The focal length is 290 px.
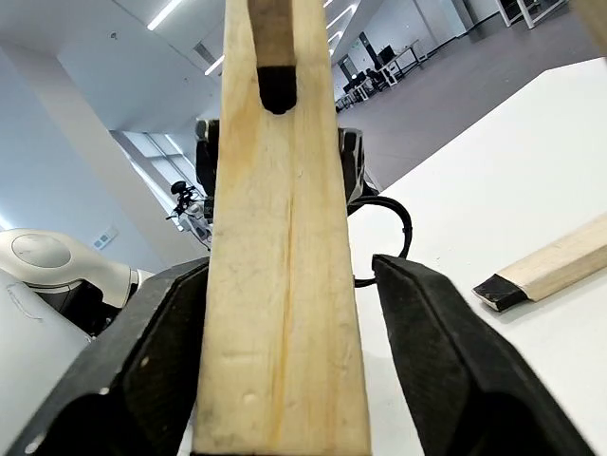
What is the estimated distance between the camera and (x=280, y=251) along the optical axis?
81 mm

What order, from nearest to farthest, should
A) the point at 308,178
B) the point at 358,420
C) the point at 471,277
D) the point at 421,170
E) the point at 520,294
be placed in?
the point at 358,420 → the point at 308,178 → the point at 520,294 → the point at 471,277 → the point at 421,170

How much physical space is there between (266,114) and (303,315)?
6.6 centimetres

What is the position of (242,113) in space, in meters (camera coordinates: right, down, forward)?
(-0.020, -0.044, 0.096)

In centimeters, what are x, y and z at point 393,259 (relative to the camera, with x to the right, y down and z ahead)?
(3.0, 0.5, 9.4)

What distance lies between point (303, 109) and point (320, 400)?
86 millimetres

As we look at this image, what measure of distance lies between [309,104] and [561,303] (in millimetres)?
256

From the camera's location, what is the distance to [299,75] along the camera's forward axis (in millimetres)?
101

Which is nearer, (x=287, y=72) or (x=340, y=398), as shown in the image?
(x=340, y=398)

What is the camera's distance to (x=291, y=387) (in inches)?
2.64

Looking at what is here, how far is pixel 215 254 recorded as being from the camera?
0.262ft

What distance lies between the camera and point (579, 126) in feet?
1.23

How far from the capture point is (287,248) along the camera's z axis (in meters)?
0.08

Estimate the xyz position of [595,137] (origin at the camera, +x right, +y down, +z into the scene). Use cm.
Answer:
(35.2, -12.9, 33.9)

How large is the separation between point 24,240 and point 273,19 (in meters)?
0.30

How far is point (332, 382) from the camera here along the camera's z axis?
67 mm

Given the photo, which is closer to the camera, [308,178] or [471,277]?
[308,178]

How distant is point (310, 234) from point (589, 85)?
1.983 feet

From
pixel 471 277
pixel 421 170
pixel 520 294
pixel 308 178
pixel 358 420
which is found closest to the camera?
pixel 358 420

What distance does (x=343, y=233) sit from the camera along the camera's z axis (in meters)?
0.08

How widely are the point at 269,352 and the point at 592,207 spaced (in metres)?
0.36

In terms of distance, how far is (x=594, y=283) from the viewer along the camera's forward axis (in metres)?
0.22

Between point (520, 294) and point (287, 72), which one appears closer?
point (287, 72)
